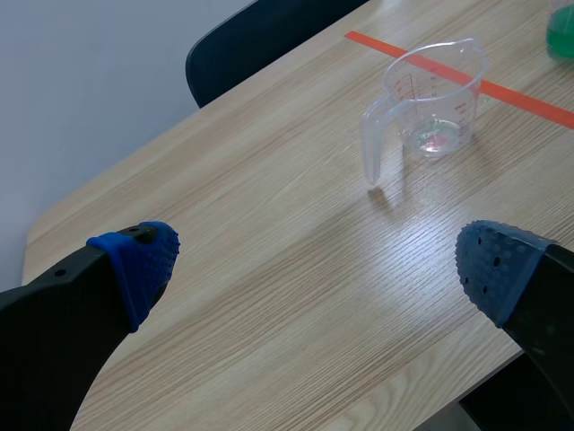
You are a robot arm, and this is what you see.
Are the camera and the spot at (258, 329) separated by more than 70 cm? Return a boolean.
false

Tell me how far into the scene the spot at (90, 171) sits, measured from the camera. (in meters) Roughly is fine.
0.72 m

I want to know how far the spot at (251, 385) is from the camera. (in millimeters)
300 mm

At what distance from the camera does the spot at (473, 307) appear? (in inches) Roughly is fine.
11 in

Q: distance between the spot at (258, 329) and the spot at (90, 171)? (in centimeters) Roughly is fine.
59 cm

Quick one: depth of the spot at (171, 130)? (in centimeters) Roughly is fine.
63 cm

